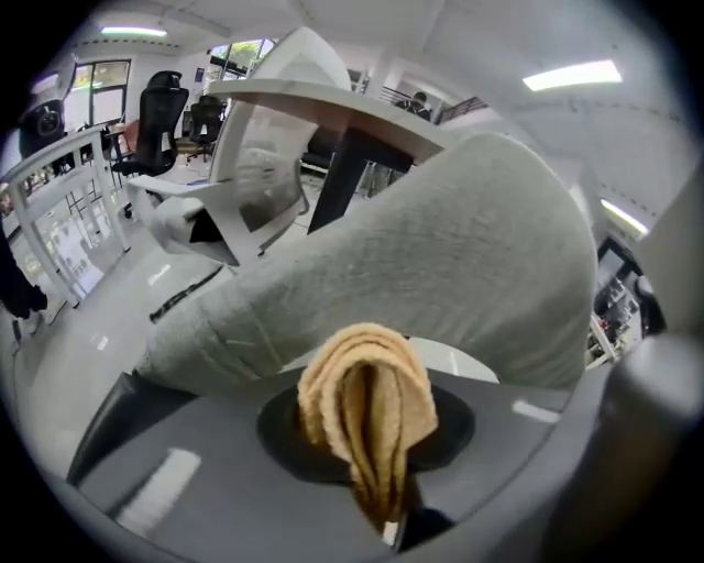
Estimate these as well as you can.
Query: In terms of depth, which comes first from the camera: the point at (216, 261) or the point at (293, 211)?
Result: The point at (216, 261)
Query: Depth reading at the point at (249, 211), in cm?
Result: 36.5 centimeters
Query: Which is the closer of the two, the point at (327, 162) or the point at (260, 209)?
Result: The point at (260, 209)
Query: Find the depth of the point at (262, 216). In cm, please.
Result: 40.6 centimeters
